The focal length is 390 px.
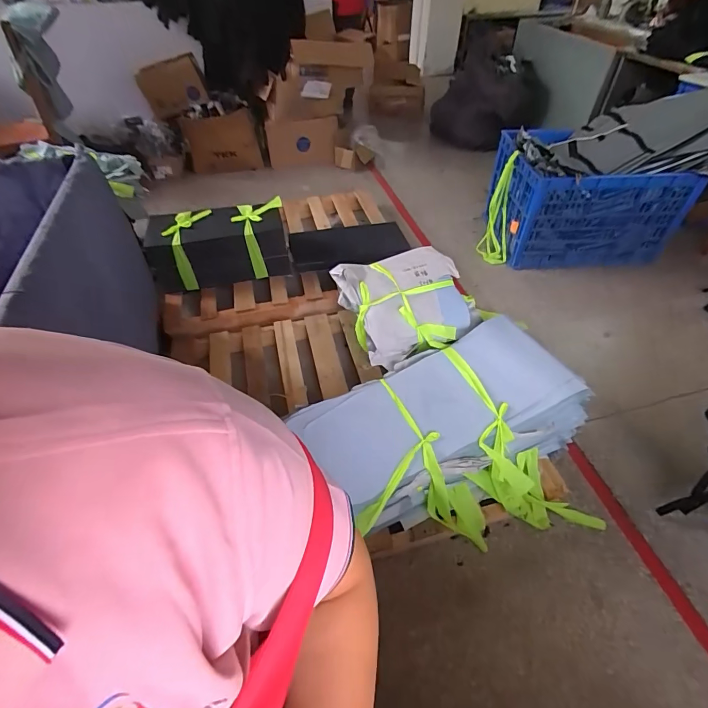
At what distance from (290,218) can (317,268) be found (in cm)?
59.4

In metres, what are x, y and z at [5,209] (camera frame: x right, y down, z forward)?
(-1.167, -0.484, 1.326)

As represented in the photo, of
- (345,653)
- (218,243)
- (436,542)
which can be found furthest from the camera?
(218,243)

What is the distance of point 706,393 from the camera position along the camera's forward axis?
147.4 centimetres

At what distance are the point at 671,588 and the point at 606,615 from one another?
0.20 metres

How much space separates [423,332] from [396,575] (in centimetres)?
75.2

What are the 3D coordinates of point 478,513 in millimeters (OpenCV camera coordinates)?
(358, 458, 1109)

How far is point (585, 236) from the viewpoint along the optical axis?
1934 mm

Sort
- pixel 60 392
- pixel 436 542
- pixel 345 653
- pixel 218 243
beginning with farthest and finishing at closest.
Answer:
pixel 218 243 > pixel 436 542 > pixel 345 653 > pixel 60 392

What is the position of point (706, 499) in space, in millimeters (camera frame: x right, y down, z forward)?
(1001, 414, 1086)

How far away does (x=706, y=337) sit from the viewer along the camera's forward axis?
1694mm

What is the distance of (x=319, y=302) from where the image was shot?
68.30 inches

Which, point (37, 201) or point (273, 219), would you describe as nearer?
point (37, 201)

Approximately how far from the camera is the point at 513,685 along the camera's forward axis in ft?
3.10

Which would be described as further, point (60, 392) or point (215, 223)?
point (215, 223)

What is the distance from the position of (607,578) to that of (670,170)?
1.77m

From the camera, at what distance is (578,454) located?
1317mm

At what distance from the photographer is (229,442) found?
7.46 inches

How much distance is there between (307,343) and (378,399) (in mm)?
555

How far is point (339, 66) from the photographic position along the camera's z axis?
7.628 feet

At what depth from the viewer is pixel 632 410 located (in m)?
1.45

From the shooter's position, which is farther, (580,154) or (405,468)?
(580,154)

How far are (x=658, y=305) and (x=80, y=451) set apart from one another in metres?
2.27
